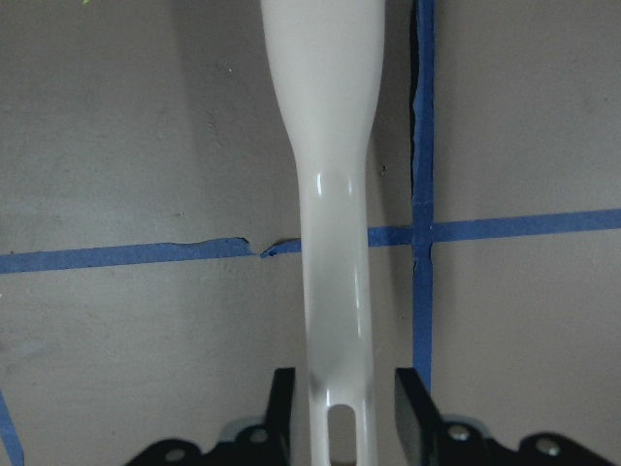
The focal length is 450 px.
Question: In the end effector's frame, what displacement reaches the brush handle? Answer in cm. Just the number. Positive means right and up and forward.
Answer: -0.8, +11.7, -1.7

